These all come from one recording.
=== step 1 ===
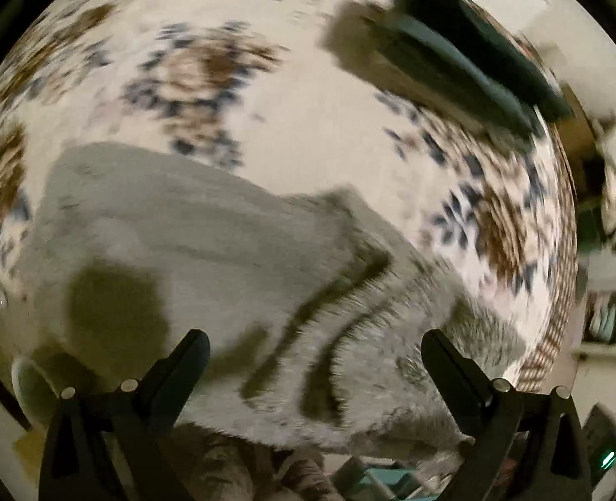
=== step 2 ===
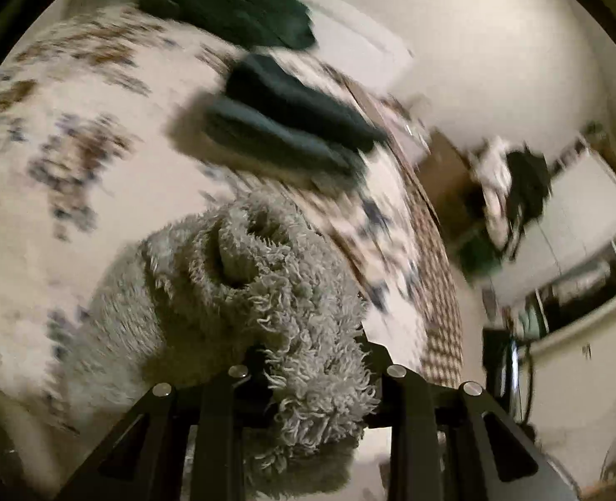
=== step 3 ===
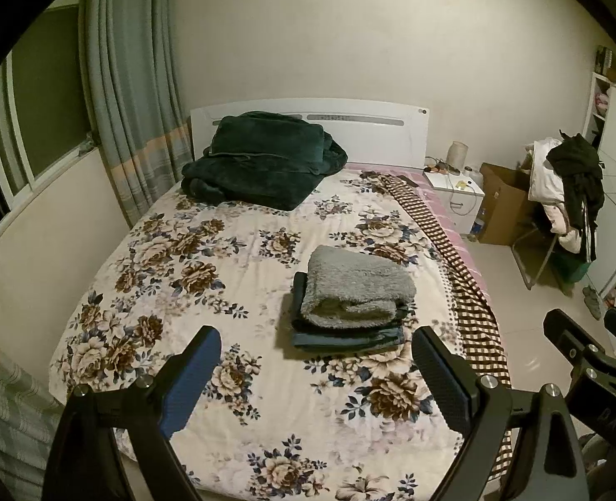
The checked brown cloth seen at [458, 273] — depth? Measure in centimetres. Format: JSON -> {"value_cm": 80.7}
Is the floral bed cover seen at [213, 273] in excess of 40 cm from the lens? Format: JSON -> {"value": true}
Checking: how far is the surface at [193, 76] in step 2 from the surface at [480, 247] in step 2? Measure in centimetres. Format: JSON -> {"value_cm": 200.5}
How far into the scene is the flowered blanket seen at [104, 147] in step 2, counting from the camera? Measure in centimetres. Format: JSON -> {"value_cm": 28.6}
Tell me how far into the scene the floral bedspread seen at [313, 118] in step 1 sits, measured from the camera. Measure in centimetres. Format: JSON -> {"value_cm": 24.5}
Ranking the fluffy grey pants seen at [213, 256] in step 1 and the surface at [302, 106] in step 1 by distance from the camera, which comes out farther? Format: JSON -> {"value": "surface at [302, 106] in step 1"}
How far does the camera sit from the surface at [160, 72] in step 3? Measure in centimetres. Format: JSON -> {"value_cm": 143.1}
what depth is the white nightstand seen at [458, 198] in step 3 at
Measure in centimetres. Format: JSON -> {"value_cm": 145.4}
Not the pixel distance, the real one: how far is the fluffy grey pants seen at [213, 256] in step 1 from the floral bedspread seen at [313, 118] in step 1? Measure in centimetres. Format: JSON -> {"value_cm": 17.1}
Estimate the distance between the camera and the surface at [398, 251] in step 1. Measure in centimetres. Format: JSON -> {"value_cm": 21.6}
